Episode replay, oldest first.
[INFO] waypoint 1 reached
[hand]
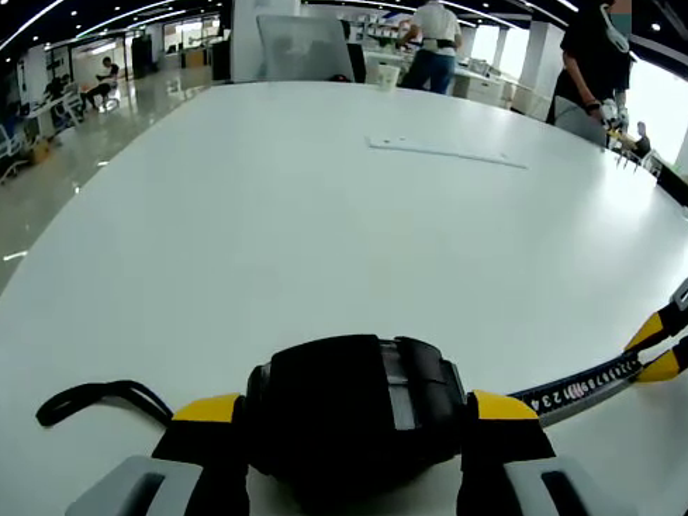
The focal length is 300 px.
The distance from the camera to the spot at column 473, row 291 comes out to 0.234 m.
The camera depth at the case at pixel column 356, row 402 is 0.076 m.
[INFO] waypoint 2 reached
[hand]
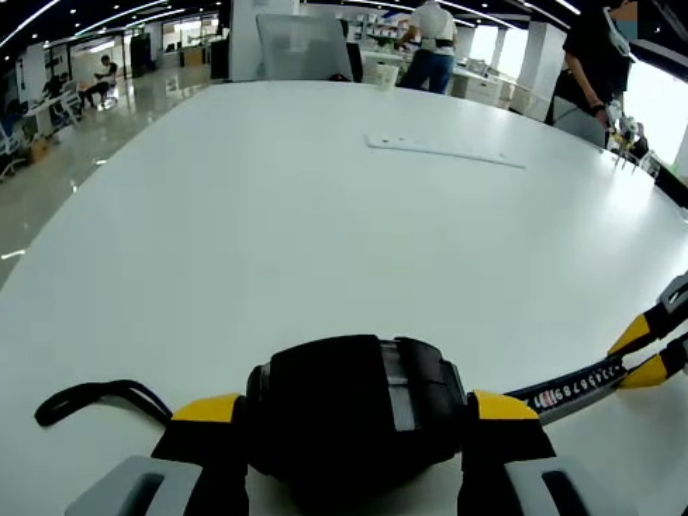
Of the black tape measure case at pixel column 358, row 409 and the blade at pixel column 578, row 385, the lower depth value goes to the black tape measure case.
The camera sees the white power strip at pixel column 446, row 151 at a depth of 0.479 m.
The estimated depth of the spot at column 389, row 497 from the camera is 0.119 m.
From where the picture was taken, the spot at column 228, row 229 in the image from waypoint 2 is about 0.272 m away.
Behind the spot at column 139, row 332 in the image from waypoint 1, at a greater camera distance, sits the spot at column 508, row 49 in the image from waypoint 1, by 4.379 m.
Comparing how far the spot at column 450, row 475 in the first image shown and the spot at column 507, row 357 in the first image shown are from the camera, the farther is the spot at column 507, row 357 in the first image shown.
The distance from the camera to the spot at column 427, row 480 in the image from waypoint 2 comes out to 0.127 m.
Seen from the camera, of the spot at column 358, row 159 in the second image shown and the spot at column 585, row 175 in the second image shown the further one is the spot at column 585, row 175 in the second image shown.
